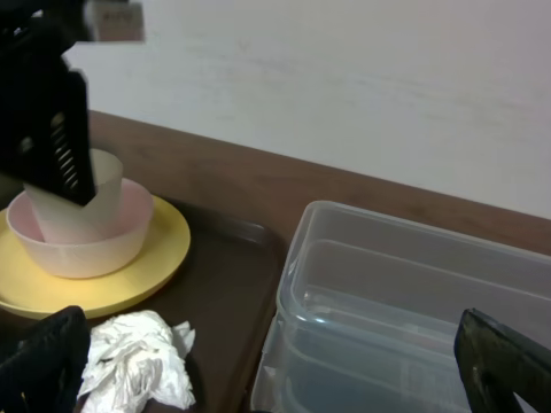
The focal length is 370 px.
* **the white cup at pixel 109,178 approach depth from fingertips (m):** 0.203
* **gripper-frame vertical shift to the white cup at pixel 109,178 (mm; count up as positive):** -32
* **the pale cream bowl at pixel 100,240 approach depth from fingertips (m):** 0.188
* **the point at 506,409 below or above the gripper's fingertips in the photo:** below
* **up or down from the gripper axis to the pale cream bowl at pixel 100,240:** down
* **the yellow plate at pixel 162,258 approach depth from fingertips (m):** 0.217
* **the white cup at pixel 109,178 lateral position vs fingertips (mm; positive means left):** 126
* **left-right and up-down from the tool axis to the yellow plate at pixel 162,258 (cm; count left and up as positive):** [9.8, -11.5]
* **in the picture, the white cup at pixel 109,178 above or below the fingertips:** above
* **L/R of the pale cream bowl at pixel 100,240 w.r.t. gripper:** left
